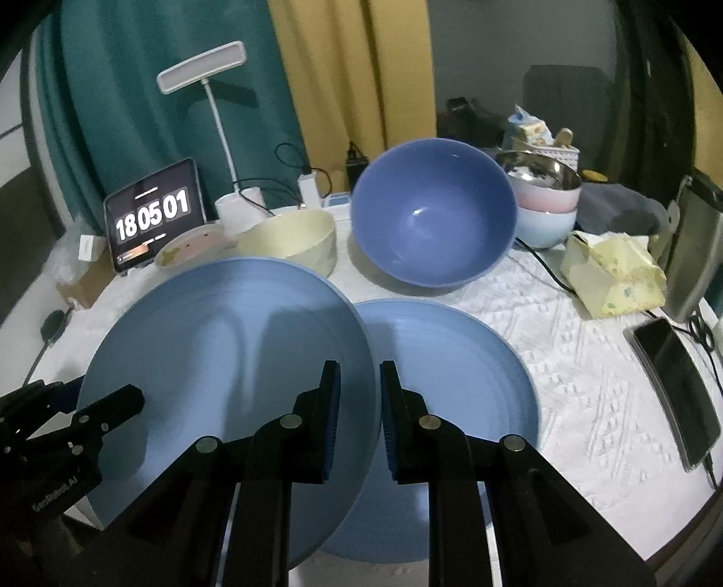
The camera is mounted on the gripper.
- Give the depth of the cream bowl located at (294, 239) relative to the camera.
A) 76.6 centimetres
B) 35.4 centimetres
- B)
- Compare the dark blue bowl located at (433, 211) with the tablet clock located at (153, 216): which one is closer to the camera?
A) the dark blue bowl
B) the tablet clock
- A)
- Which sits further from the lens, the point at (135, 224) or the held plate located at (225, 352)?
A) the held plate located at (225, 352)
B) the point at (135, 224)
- B)
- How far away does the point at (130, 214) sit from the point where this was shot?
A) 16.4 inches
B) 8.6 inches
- A)
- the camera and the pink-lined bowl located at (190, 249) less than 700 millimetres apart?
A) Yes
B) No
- A)
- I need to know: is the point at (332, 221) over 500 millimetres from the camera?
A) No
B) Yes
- A)
